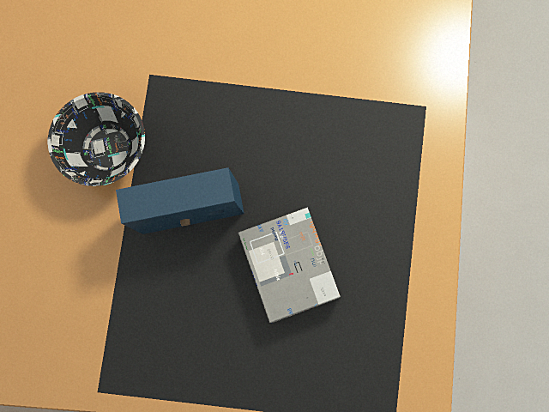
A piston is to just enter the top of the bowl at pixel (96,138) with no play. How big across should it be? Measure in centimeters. Roughly 12 centimeters
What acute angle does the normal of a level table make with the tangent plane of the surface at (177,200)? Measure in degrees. Roughly 90 degrees
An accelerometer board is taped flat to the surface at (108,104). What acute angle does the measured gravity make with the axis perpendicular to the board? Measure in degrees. Roughly 62 degrees
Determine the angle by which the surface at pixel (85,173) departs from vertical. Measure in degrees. Roughly 30 degrees
